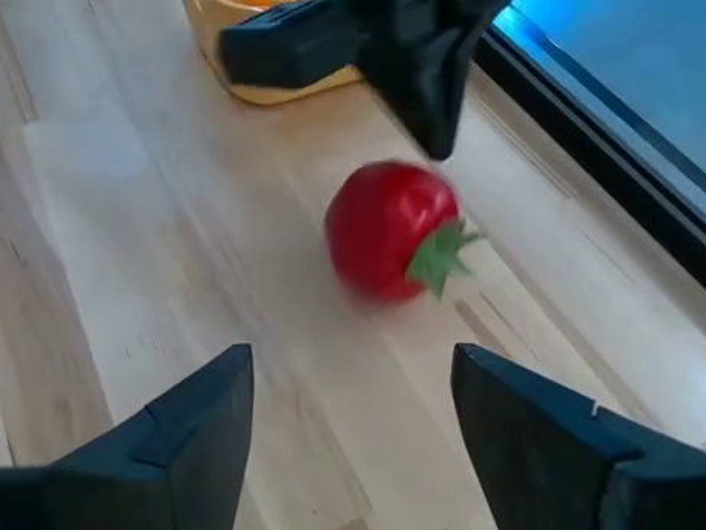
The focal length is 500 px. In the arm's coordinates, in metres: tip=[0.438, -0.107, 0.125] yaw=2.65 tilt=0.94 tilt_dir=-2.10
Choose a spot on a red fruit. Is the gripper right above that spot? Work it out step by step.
Red fruit: at (396, 238)
Where the gripper would land: (324, 485)
Gap right in the picture ~ 0.028 m
Gap up in the picture ~ 0.092 m
Picture right, in the arm's axes = (cos(yaw), sin(yaw)) = (cos(2.65), sin(2.65)) = (-0.882, 0.472)
Picture up, in the arm's axes = (-sin(yaw), cos(yaw)) = (-0.472, -0.882)
Move = gap right * picture right + gap up * picture up = 0.028 * (-0.882, 0.472) + 0.092 * (-0.472, -0.882) = (-0.068, -0.068) m
New position = tip + move = (0.438, -0.107) + (-0.068, -0.068) = (0.370, -0.175) m
Distance to move = sqrt((-0.068)**2 + (-0.068)**2) = 0.096 m
Lined up (within 0.02 m)? 0.096 >= 0.02, so no
